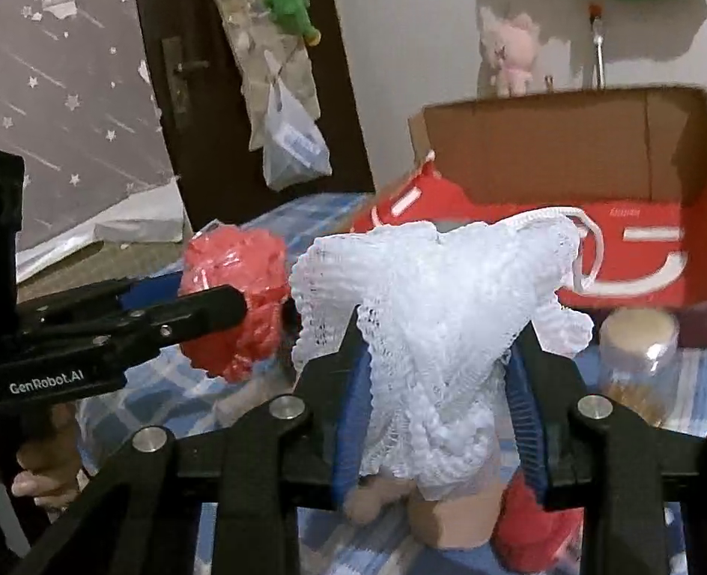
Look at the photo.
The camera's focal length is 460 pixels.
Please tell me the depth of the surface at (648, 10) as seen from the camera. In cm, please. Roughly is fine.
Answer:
90 cm
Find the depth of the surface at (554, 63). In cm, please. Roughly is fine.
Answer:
116 cm
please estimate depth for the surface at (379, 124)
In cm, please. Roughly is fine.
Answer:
170 cm
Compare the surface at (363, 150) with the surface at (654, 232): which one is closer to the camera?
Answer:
the surface at (654, 232)
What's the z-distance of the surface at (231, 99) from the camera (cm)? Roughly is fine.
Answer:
128 cm
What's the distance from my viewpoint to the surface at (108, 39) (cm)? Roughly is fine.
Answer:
91 cm
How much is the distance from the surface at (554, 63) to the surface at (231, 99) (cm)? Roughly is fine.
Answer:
99 cm
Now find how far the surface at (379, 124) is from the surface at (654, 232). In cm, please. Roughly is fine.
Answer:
144 cm
